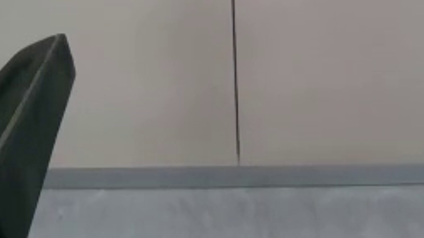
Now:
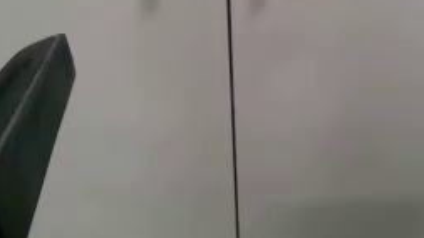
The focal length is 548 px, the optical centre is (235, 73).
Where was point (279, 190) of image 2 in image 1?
[267, 64]
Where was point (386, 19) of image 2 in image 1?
out of view
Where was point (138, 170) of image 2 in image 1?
[161, 45]
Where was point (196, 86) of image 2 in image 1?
out of view
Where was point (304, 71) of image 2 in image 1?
out of view
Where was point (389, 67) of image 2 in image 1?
out of view
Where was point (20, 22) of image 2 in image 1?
out of view
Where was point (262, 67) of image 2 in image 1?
out of view
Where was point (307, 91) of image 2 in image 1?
out of view
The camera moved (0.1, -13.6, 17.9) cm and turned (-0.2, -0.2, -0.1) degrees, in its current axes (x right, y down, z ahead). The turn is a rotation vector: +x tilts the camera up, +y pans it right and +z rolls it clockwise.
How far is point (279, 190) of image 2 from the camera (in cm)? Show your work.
In image 1: (267, 64)
Lens distortion: small
Without the rotation = (267, 64) rotated by (0.2, 0.2, 0.1) degrees = (269, 62)
Disparity in y = 62 - 190 = -128 px
Pixels from centre = 62 - 73 = -11 px
Depth = (focal length * move down - pixels from centre * move ahead) / disparity = (548 * (-13.6) - (-11) * 17.9) / (-128) = (-7452.8 - (-196.9)) / (-128) = -7255.9 / (-128) = 56.7 cm
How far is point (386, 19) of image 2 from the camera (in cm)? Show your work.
In image 1: out of view, so can't triangulate
Depth by eye: about 42.6 cm
